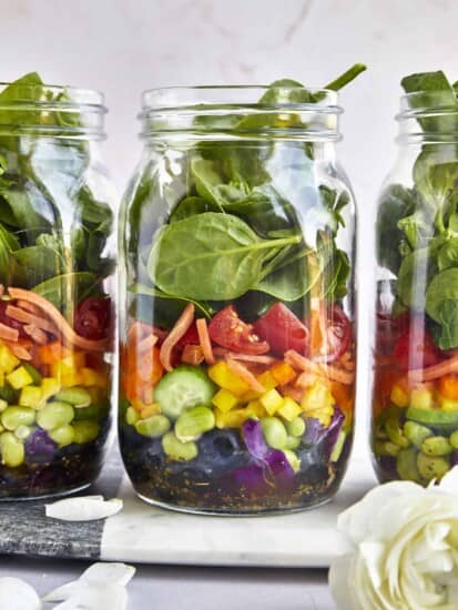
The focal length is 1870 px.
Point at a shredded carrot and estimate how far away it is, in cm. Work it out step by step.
Pixel: (59, 321)
Edge pixels: (10, 287), (103, 351)
Apparent span = √((103 - 10)² + (351 - 287)²) = 113 px
Actual span ≈ 4.6 cm
Distance from the camera = focal length · actual span / apparent span = 1870 · 4.6 / 113 = 76.1 cm
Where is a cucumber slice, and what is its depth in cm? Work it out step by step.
Pixel: (184, 390)
Edge pixels: (155, 400), (211, 380)
Apparent span = √((211 - 155)² + (400 - 380)²) = 59 px
Actual span ≈ 2.3 cm
Distance from the camera = focal length · actual span / apparent span = 1870 · 2.3 / 59 = 72.9 cm
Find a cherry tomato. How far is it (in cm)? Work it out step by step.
Pixel: (235, 333)
Edge pixels: (213, 318), (265, 352)
Apparent span = √((265 - 213)² + (352 - 318)²) = 62 px
Actual span ≈ 2.4 cm
Distance from the camera = focal length · actual span / apparent span = 1870 · 2.4 / 62 = 72.4 cm
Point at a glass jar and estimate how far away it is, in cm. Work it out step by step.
Pixel: (238, 303)
Edge pixels: (235, 512), (242, 87)
Apparent span = √((242 - 235)² + (512 - 87)²) = 425 px
Actual span ≈ 16.9 cm
Distance from the camera = focal length · actual span / apparent span = 1870 · 16.9 / 425 = 74.4 cm
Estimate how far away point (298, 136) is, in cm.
75.0
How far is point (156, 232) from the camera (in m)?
0.745
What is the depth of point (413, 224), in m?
0.747
